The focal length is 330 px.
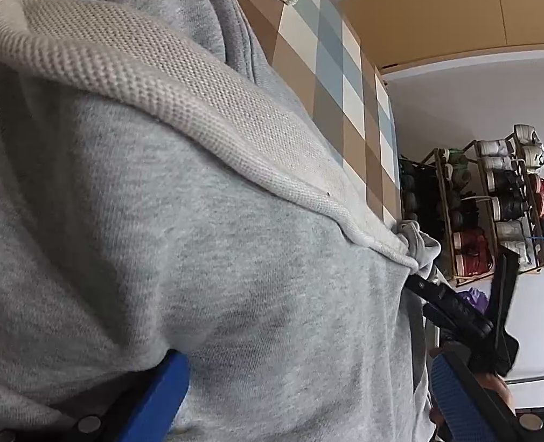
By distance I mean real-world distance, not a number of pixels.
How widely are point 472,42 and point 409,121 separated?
25.27 inches

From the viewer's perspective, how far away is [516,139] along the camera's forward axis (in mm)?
1146

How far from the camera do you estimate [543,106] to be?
124.5cm

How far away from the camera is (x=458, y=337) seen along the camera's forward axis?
0.310 m

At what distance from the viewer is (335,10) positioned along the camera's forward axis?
0.342m

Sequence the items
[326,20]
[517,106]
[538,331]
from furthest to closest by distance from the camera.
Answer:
[517,106] > [538,331] > [326,20]

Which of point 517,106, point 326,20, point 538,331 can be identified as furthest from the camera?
point 517,106

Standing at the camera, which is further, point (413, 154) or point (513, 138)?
point (413, 154)

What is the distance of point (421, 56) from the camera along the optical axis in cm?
165.6

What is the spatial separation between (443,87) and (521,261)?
1.086m

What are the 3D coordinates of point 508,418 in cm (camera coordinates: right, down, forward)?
(6.0, 4.9, 5.8)

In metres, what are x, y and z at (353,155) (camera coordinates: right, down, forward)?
(0.076, -0.064, 0.309)

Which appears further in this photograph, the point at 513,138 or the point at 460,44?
the point at 460,44

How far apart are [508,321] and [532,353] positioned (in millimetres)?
193

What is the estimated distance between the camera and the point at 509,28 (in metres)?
1.247

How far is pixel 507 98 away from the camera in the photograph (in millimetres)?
1371

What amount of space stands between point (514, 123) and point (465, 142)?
30.5 centimetres

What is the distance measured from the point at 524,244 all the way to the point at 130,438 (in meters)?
1.430

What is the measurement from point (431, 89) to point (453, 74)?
17.5 centimetres

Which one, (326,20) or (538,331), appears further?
(538,331)

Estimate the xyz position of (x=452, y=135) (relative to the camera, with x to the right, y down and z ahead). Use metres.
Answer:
(0.917, -0.474, 1.516)

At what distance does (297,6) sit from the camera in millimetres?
253

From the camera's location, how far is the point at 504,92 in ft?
4.550
